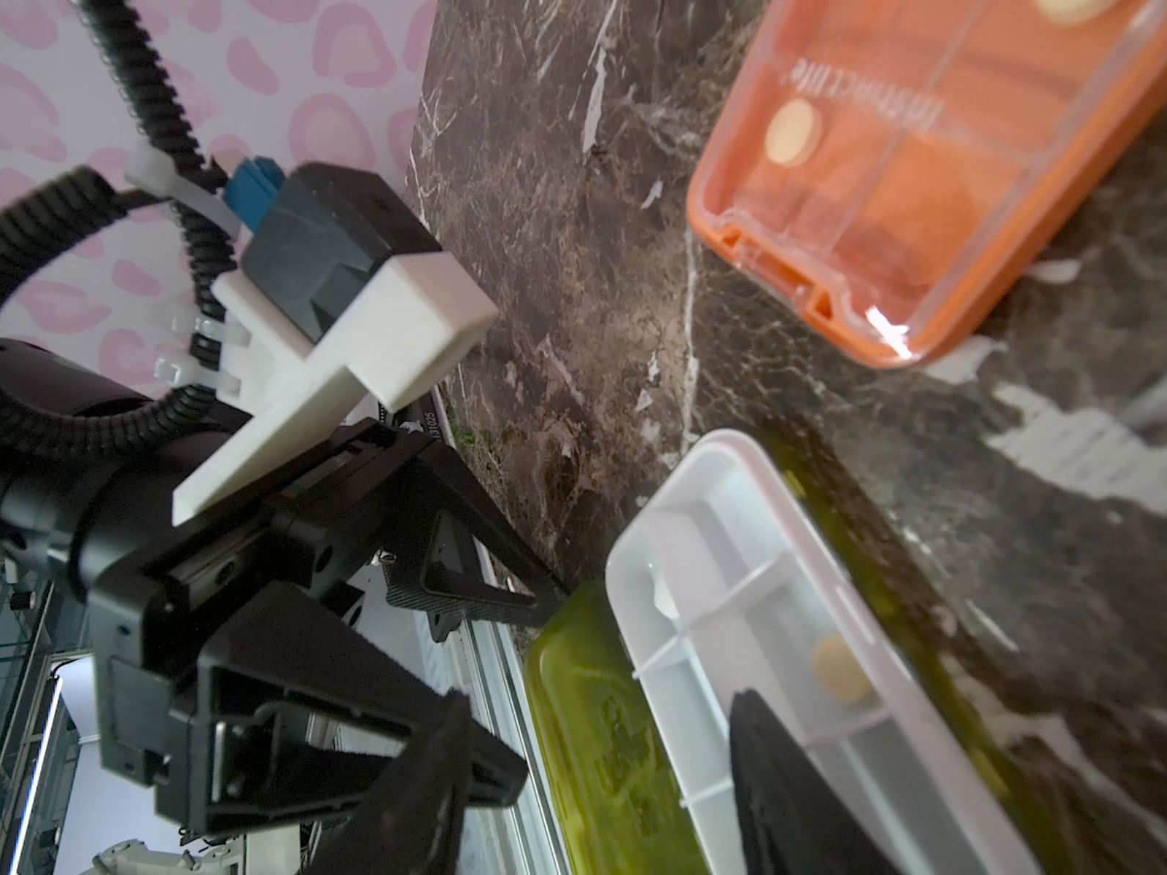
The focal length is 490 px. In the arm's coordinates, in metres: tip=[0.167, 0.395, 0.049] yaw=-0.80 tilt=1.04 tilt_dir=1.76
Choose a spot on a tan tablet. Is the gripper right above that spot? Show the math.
Tan tablet: at (842, 671)
Where the gripper would land: (693, 684)
Gap right in the picture ≈ 0.022 m
Gap up in the picture ≈ 0.005 m
Picture right, in the arm's axes = (cos(yaw), sin(yaw)) = (cos(-0.80), sin(-0.80)) = (0.697, -0.717)
Picture up, in the arm's axes = (-sin(yaw), cos(yaw)) = (0.717, 0.697)
Move = gap right * picture right + gap up * picture up = 0.022 * (0.697, -0.717) + 0.005 * (0.717, 0.697) = (0.019, -0.012) m
Target = tip + move = (0.167, 0.395) + (0.019, -0.012) = (0.186, 0.383) m
Length of the move = sqrt(0.019^2 + (-0.012)^2) = 0.022 m
Lined up (within 0.02 m)? 0.022 >= 0.02, so no
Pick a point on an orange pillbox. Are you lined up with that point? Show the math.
Orange pillbox: at (963, 165)
Where the gripper would land: (693, 684)
Gap right in the picture ≈ 0.049 m
Gap up in the picture ≈ 0.091 m
Picture right, in the arm's axes = (cos(yaw), sin(yaw)) = (cos(-0.80), sin(-0.80)) = (0.697, -0.717)
Picture up, in the arm's axes = (-sin(yaw), cos(yaw)) = (0.717, 0.697)
Move = gap right * picture right + gap up * picture up = 0.049 * (0.697, -0.717) + 0.091 * (0.717, 0.697) = (0.099, 0.028) m
Target = tip + move = (0.167, 0.395) + (0.099, 0.028) = (0.266, 0.423) m
Length of the move = sqrt(0.099^2 + 0.028^2) = 0.103 m
Lined up (within 0.02 m)? 0.103 >= 0.02, so no
